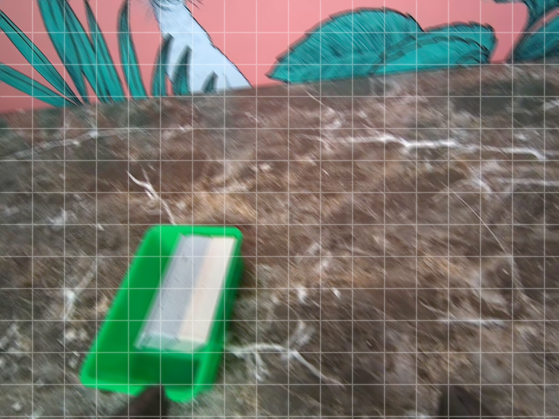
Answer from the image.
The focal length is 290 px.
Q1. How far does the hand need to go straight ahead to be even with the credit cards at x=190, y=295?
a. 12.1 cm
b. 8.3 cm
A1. a.

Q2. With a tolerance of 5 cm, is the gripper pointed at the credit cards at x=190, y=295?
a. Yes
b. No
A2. b.

